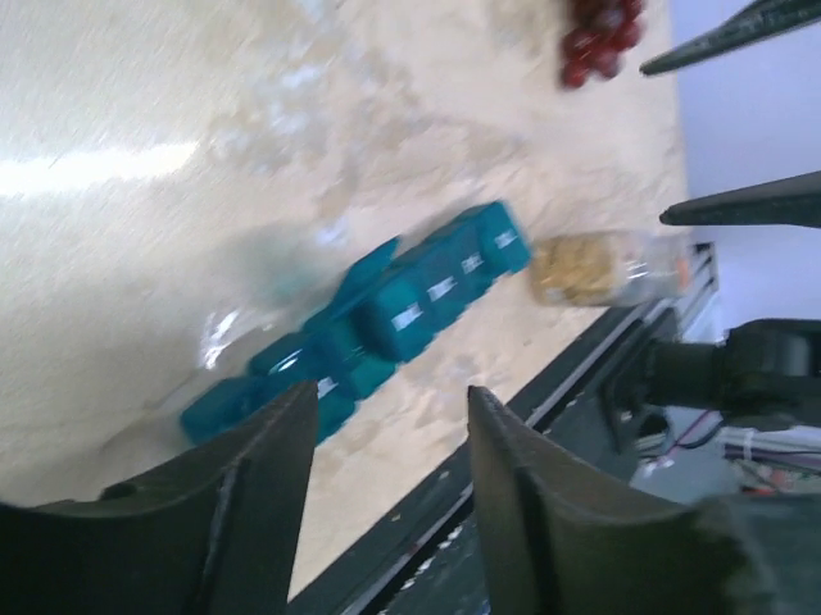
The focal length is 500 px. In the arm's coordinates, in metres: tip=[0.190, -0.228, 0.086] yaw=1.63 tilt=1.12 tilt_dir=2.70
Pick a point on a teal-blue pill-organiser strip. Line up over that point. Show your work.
Teal-blue pill-organiser strip: pixel (391, 304)
Where the gripper would land: (263, 380)
Error right in the picture ≈ 0.048 m
Error up in the picture ≈ 0.032 m
Picture right, in the arm's axes = (cos(yaw), sin(yaw)) = (cos(1.63), sin(1.63)) = (-0.059, 0.998)
Picture up, in the arm's axes = (-sin(yaw), cos(yaw)) = (-0.998, -0.059)
Move = error right × picture right + error up × picture up = 0.048 × (-0.059, 0.998) + 0.032 × (-0.998, -0.059) = (-0.035, 0.046) m
New position = tip + move = (0.190, -0.228) + (-0.035, 0.046) = (0.155, -0.182) m
Length of the move = √((-0.035)² + 0.046²) = 0.058 m
Lined up to begin with (within 0.02 m)? 0.058 ≥ 0.02, so no
